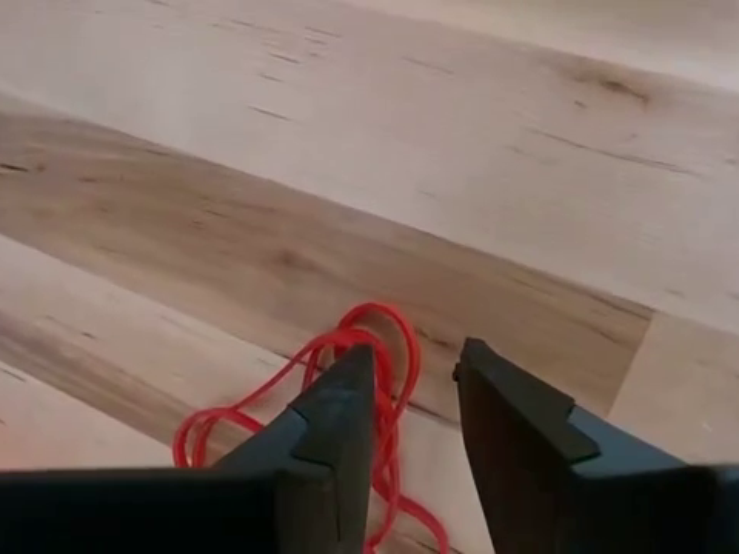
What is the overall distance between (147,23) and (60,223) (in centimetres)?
6.5

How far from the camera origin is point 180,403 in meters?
0.150

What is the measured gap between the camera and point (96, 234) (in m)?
0.149

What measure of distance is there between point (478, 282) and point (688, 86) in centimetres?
5.7

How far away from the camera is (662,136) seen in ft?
0.323

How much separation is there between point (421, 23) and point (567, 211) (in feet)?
0.170

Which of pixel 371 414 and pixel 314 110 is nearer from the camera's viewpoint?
pixel 371 414

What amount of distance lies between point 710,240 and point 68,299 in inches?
6.85

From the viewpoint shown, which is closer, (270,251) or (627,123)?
(627,123)

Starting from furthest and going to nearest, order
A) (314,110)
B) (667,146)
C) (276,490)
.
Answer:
(314,110) → (667,146) → (276,490)

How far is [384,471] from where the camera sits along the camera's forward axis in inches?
5.15

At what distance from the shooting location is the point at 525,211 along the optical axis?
0.109 meters

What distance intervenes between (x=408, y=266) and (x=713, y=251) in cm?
6.4

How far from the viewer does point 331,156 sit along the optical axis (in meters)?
0.121

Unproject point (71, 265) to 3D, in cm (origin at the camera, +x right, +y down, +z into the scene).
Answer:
(-9.2, -0.4, 15.4)

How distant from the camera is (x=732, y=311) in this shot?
0.100 m

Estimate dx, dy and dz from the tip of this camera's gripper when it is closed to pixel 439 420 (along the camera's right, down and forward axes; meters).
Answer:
(0.005, 0.017, 0.016)

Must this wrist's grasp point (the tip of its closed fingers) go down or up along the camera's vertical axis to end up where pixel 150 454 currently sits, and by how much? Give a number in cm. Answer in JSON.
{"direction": "down", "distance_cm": 3.7}

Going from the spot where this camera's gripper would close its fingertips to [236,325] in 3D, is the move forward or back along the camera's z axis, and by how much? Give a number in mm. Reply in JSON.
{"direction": "forward", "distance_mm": 30}

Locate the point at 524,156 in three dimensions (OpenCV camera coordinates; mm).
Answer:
(33, -26, 107)

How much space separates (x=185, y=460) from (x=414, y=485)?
0.072 m

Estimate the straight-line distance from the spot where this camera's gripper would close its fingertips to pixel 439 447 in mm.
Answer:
30

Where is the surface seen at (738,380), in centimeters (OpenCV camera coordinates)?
(7.7, 2.2, 10.2)

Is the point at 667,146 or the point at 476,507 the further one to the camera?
the point at 476,507

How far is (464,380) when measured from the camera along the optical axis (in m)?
0.097

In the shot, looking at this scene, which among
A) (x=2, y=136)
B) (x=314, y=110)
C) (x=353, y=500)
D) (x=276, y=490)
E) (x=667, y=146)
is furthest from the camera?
(x=2, y=136)

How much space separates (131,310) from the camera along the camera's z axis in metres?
0.150
